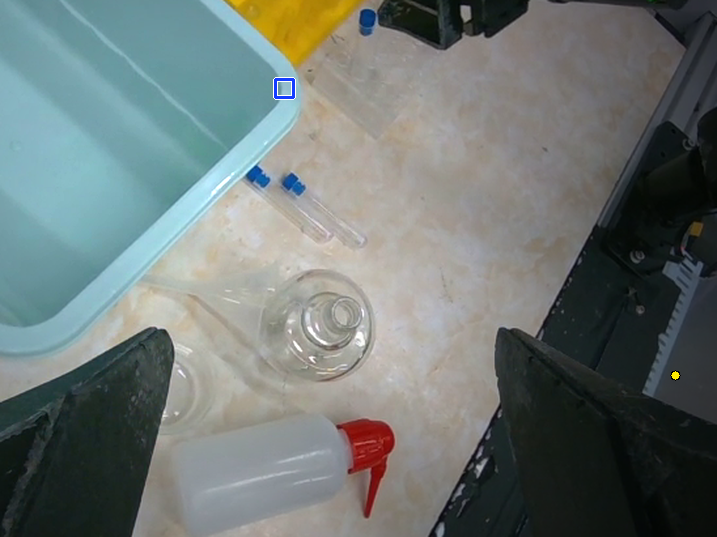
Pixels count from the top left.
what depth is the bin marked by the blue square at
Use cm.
31.2
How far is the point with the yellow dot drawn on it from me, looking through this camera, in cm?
55.5
